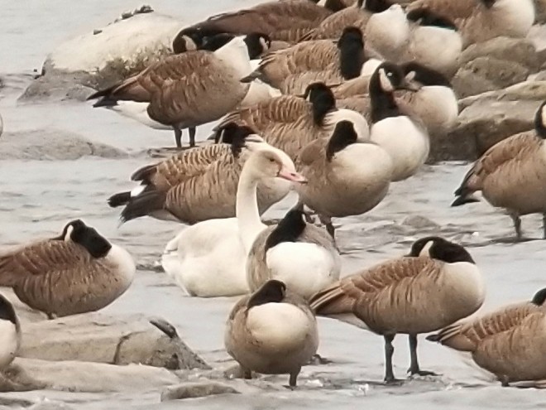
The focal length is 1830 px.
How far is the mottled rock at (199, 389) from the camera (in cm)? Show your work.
Endpoints: (160, 396), (235, 388)
Actual size ≈ 29.9 cm
Apparent size = √((235 − 160)² + (396 − 388)²) = 75 px
Distance from the camera = focal length × actual size / apparent size = 1830 × 29.9 / 75 = 729.6 cm
